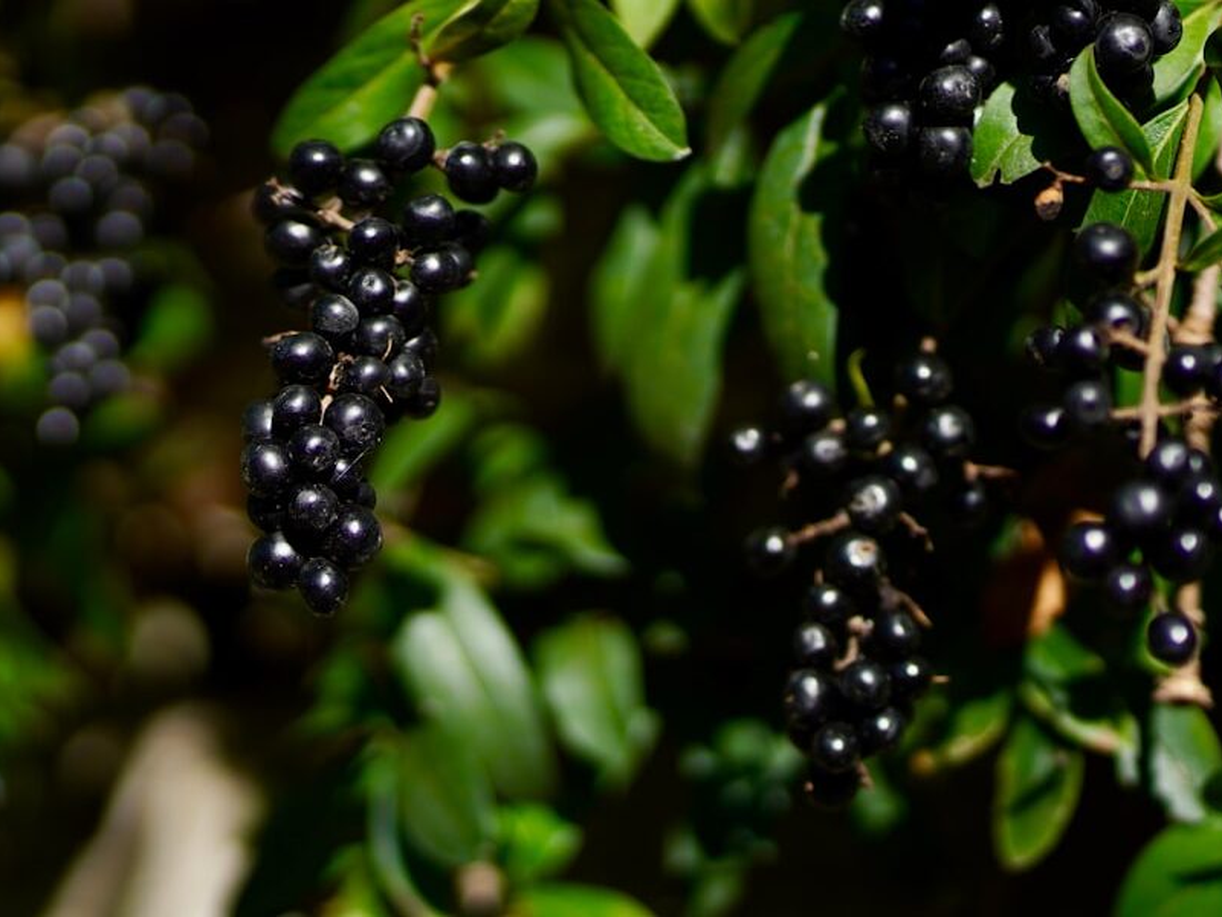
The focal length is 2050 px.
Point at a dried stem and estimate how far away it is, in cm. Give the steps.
Pixel: (1167, 280)
Edge pixels: (1141, 456), (1193, 97)
Apparent span = √((1193 − 1141)² + (456 − 97)²) = 363 px
Real span ≈ 4.3 cm
Depth = focal length × real span / apparent span = 2050 × 4.3 / 363 = 24.3 cm
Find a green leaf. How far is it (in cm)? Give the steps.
Pixel: (793, 251)
Edge pixels: (793, 123), (796, 376)
Apparent span = √((796 − 793)² + (376 − 123)²) = 253 px
Real span ≈ 3.6 cm
Depth = focal length × real span / apparent span = 2050 × 3.6 / 253 = 29.2 cm
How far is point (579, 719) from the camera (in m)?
0.349
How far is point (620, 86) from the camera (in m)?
0.287
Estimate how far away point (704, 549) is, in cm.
35.7
